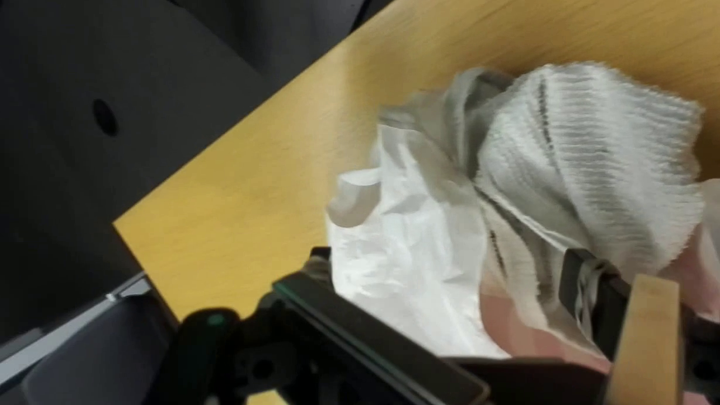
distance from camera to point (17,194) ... 370.6 centimeters
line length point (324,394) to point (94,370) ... 100.7 centimeters
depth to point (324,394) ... 9.7 centimeters
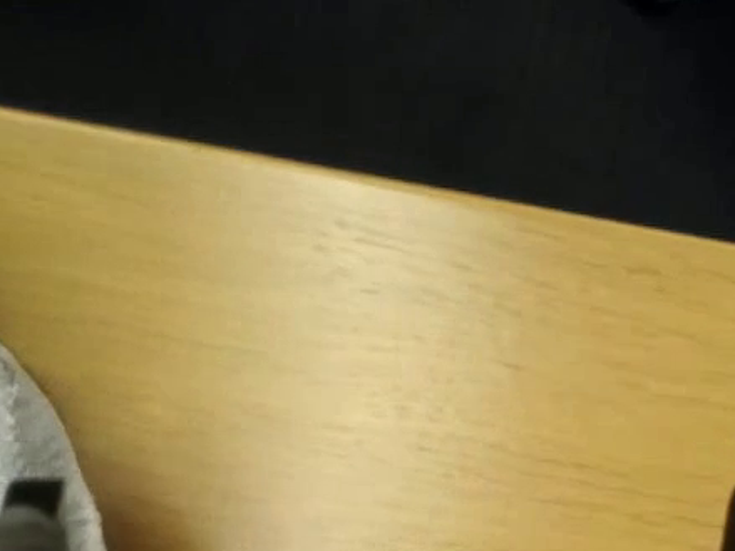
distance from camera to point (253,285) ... 34.7 centimeters
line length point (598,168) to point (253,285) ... 112.9 centimeters
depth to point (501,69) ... 139.3 centimeters
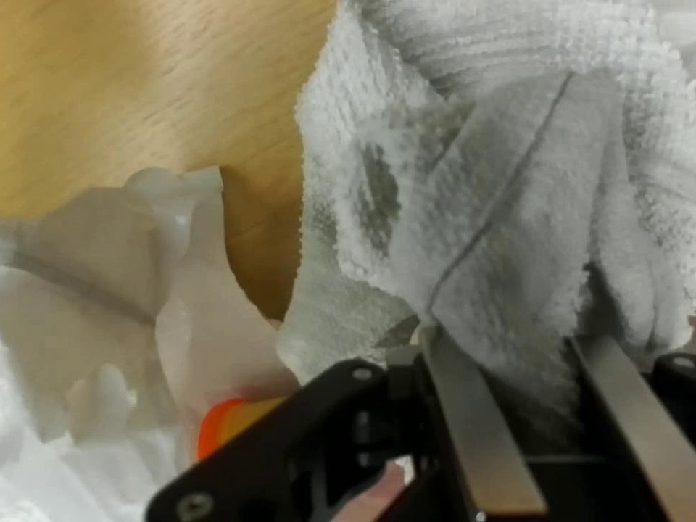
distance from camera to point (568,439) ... 10.5 centimeters
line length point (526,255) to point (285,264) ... 12.5 centimeters
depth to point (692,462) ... 7.9 centimeters
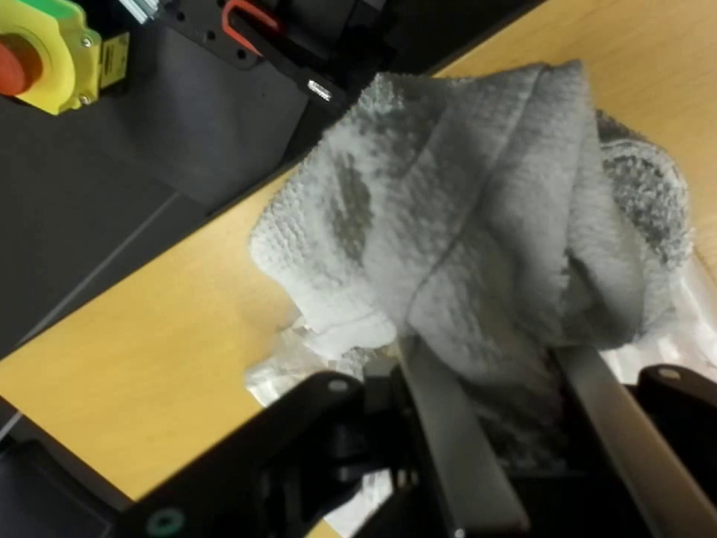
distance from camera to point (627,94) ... 33.1 centimeters
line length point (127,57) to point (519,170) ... 40.9 centimeters
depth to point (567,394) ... 10.9 centimeters
